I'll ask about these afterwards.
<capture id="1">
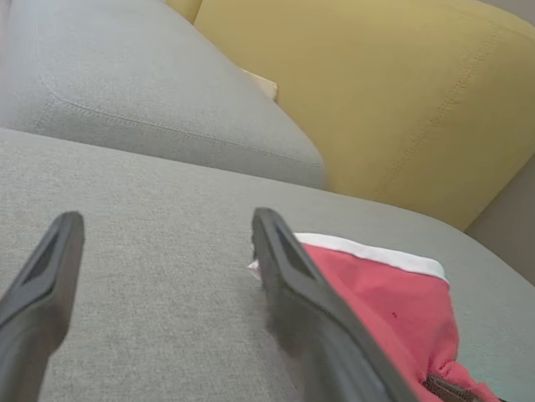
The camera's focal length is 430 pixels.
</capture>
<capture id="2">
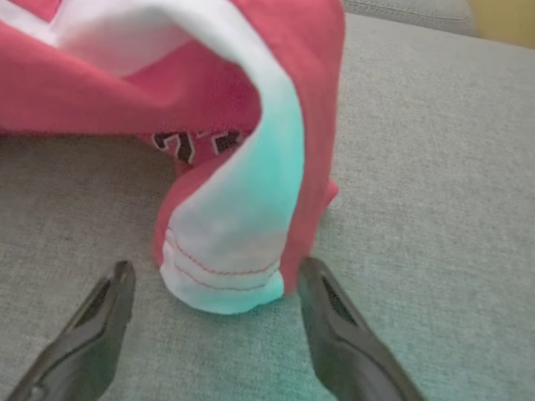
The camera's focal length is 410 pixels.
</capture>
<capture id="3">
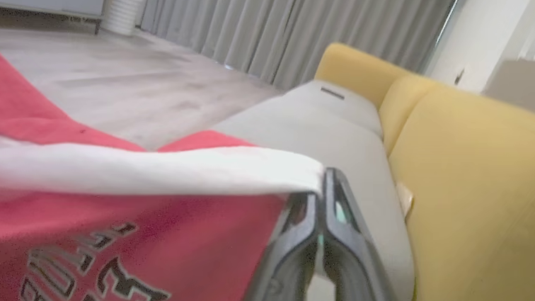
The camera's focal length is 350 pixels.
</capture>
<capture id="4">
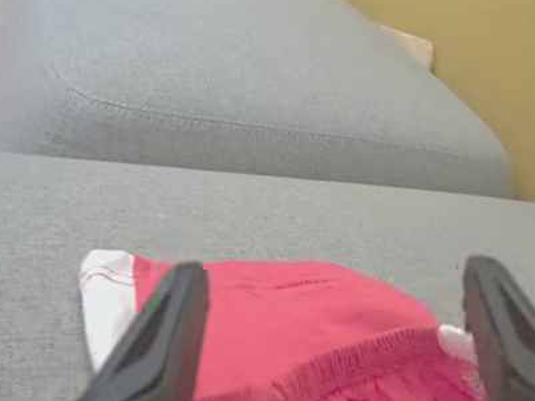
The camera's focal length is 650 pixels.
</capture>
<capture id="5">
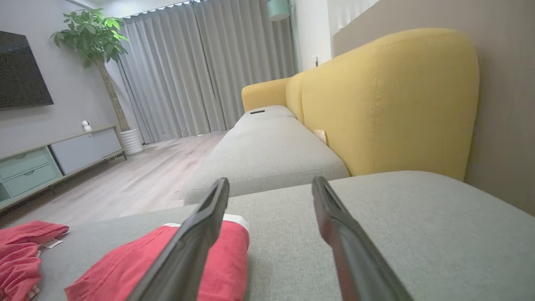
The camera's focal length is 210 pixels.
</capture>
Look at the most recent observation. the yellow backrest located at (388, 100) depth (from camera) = 20.2 in
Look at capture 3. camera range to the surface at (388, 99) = 90.6 in
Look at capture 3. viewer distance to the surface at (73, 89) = 70.4 in
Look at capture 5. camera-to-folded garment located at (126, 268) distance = 8.4 in
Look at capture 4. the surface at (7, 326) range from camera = 10.2 in
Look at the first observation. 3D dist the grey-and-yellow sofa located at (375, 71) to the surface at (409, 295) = 24.7 in
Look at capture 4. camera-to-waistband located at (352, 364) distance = 9.2 in
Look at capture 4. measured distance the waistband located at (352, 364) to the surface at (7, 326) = 5.3 in
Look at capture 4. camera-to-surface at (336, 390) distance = 9.1 in
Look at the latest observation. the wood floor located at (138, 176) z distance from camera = 81.4 in
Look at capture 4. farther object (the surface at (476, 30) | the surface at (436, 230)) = the surface at (476, 30)
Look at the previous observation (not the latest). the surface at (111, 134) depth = 23.1 in
